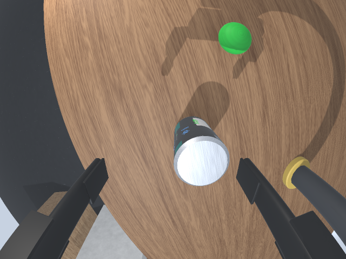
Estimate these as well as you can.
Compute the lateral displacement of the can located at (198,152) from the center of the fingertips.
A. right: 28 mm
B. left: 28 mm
A
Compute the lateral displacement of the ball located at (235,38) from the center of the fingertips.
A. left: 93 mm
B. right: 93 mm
B
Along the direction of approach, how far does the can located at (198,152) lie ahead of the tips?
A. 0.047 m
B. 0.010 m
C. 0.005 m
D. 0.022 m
A
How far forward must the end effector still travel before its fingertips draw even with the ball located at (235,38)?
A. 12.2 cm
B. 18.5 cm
A
